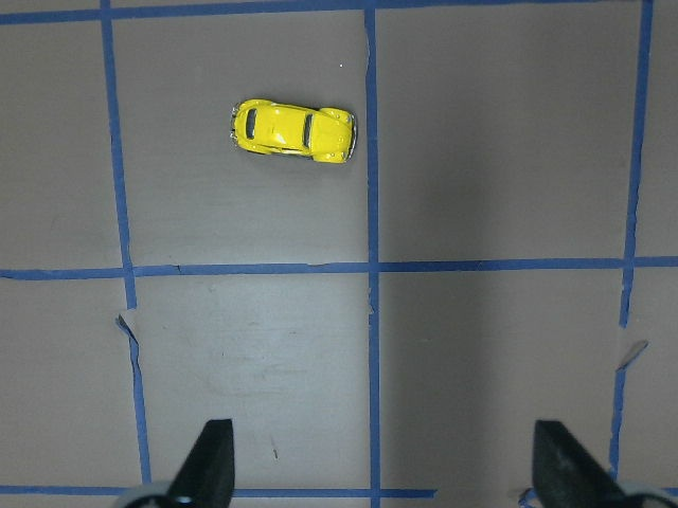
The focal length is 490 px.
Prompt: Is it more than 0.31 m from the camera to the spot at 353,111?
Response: yes

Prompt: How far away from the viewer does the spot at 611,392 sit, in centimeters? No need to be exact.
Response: The camera is separated from the spot at 611,392 by 49 cm.

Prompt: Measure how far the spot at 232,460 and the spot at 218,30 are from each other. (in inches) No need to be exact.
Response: The estimated distance from the spot at 218,30 to the spot at 232,460 is 16 in.

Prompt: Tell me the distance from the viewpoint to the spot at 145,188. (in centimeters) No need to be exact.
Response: In camera coordinates, the spot at 145,188 has a depth of 47 cm.

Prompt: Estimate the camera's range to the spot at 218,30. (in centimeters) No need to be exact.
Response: The spot at 218,30 has a depth from the camera of 44 cm.

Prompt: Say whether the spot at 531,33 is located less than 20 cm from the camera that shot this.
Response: no

